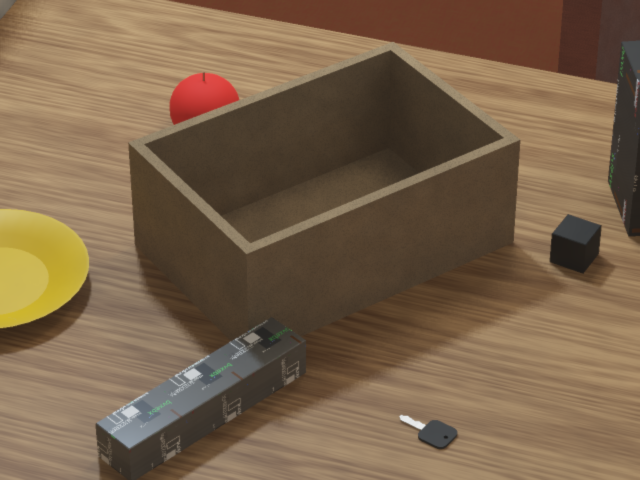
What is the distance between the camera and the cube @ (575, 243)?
2.09 meters
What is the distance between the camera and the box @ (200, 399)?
1.91 meters
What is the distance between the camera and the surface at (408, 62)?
2.17 meters
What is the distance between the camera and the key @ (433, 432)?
1.93 meters
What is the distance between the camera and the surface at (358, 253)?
2.02 meters
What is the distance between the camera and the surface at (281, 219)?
2.17 meters
